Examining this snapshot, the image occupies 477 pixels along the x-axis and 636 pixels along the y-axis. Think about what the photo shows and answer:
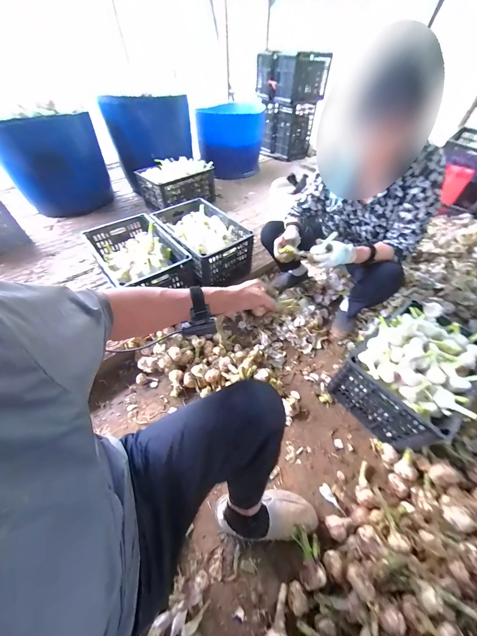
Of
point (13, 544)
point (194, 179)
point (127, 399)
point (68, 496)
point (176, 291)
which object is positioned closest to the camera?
point (13, 544)

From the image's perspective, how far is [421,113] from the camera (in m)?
0.568

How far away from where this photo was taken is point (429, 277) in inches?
43.54

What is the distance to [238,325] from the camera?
3.605 feet

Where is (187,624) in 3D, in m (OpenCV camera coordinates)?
(-0.116, 0.698, 0.517)

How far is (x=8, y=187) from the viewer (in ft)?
5.201

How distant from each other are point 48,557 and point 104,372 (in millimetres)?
789

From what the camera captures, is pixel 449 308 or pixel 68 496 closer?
pixel 68 496

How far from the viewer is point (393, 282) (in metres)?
0.764

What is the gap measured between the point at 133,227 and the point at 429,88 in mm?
1116

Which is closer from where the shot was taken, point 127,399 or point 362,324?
point 127,399

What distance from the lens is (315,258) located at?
72.3 cm

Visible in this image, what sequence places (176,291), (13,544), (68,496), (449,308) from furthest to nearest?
1. (449,308)
2. (176,291)
3. (68,496)
4. (13,544)

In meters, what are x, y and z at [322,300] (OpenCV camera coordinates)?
(0.441, -0.089, 1.188)

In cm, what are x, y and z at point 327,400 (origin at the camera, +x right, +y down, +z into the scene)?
(33.2, 31.0, 85.0)

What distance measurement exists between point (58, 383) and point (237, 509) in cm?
52.8

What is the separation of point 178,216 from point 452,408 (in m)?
1.382

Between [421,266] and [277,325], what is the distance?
0.811 metres

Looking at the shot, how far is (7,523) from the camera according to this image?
0.177 m

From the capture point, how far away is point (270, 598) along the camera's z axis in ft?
1.799

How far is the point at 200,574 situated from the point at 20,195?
2.394 metres

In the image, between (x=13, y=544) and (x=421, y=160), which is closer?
(x=13, y=544)

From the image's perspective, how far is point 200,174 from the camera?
1.559m
